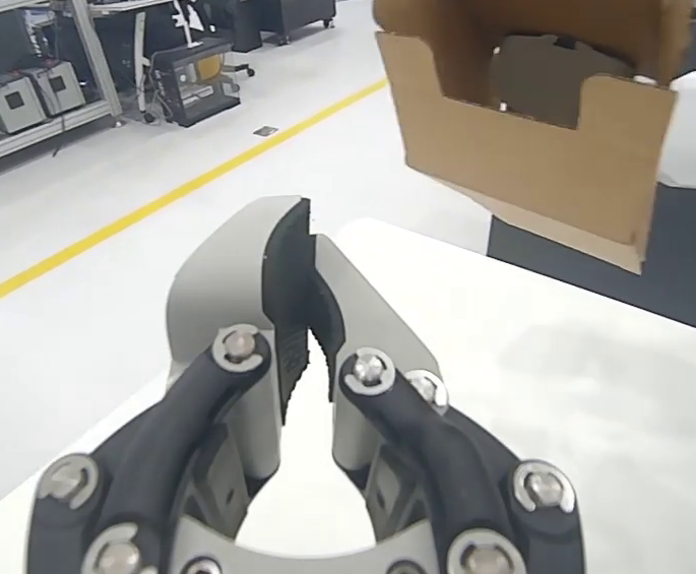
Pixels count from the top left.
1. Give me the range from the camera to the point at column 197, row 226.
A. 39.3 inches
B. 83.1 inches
B
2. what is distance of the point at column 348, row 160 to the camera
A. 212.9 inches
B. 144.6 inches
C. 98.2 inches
C
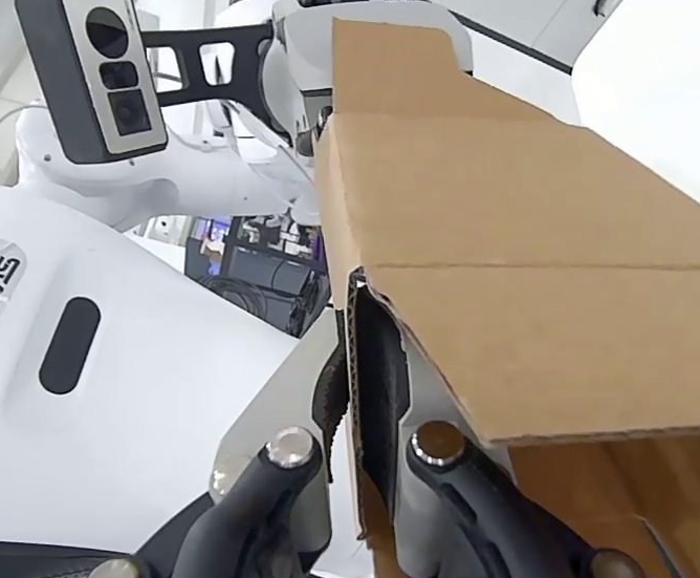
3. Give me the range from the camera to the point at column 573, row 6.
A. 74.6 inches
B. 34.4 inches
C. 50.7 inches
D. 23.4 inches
B
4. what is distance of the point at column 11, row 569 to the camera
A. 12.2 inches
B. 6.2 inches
A
